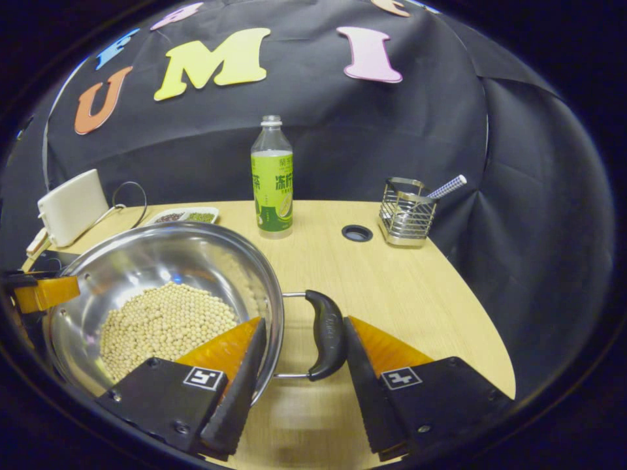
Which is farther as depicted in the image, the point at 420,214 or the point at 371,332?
the point at 420,214

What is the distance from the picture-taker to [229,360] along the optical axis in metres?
0.082

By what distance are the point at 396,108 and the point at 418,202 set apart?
0.409 m

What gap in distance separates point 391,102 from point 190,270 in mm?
653

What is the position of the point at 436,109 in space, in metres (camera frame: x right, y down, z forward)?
(0.387, -0.440, 0.451)

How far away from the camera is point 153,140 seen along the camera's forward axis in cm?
43.1

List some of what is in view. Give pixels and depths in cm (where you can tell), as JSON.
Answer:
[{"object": "wire basket", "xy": [404, 215]}, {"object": "bottle", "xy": [272, 179], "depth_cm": 28.7}]

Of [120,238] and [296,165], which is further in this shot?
[296,165]

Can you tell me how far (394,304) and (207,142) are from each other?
0.603m

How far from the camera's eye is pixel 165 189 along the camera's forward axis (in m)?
0.525

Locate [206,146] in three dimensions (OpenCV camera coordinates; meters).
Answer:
(-0.295, -0.284, 0.483)

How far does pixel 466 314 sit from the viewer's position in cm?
19.5

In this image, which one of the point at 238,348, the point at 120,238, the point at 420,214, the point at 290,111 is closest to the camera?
the point at 238,348

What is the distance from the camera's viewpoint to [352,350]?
10.3cm

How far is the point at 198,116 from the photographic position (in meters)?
0.434

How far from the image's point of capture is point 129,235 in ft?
0.641

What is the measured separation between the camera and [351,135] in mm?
514

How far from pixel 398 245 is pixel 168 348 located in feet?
1.176
